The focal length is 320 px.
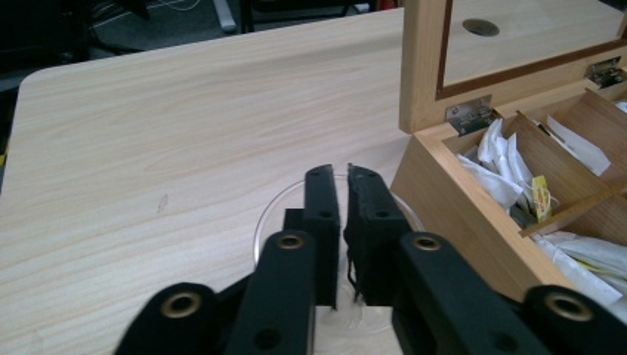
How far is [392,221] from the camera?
0.078m

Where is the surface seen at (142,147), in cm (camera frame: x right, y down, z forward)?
(-15.1, -2.7, 28.2)

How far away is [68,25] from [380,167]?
1617 millimetres

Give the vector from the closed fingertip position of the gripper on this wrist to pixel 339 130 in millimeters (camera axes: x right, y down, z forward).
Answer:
(15, -52, 191)

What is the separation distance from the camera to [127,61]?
14.19 inches

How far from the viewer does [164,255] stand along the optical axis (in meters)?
0.221

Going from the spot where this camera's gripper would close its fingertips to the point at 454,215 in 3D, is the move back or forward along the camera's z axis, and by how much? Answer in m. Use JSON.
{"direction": "forward", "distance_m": 0.072}

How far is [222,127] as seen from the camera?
30.1 cm

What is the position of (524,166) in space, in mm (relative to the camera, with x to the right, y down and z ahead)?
(131, -7, 199)

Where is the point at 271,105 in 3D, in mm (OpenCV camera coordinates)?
(-43, -73, 323)

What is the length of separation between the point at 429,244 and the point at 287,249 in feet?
0.104

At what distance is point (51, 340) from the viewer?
0.611 ft

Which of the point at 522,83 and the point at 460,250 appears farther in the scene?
the point at 522,83

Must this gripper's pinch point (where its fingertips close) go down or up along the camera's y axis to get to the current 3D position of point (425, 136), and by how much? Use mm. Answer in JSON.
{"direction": "up", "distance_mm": 33}

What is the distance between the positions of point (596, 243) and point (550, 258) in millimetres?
38

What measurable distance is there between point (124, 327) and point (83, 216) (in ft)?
0.314

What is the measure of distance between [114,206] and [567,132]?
334 mm

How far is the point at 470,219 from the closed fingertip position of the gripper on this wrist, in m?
0.098

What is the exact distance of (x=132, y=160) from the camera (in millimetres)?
272

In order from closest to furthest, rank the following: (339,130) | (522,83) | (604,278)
(604,278)
(522,83)
(339,130)

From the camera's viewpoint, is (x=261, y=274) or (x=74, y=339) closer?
(x=261, y=274)

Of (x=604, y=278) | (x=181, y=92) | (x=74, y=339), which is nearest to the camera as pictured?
(x=604, y=278)

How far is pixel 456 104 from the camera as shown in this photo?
0.671 feet

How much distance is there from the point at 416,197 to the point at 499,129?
68 mm

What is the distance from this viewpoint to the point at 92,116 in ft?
0.996

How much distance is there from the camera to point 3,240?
8.81 inches

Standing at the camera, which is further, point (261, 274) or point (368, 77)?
point (368, 77)
